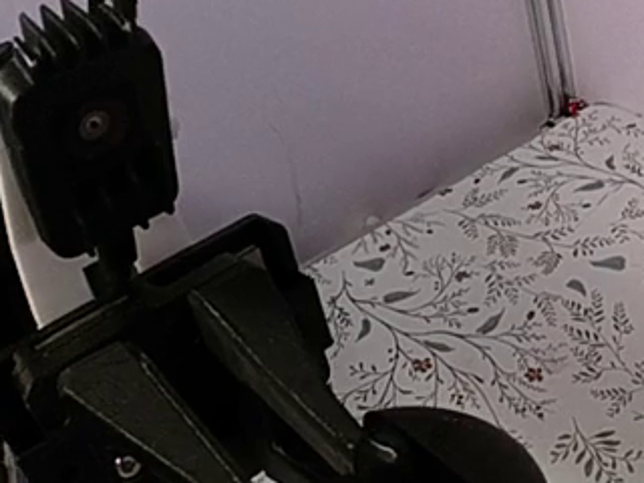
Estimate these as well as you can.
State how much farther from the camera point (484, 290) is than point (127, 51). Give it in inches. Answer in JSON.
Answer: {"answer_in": 17.6}
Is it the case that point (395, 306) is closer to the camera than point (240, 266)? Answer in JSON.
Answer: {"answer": false}
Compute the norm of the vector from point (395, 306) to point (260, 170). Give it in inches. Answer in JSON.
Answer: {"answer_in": 8.4}
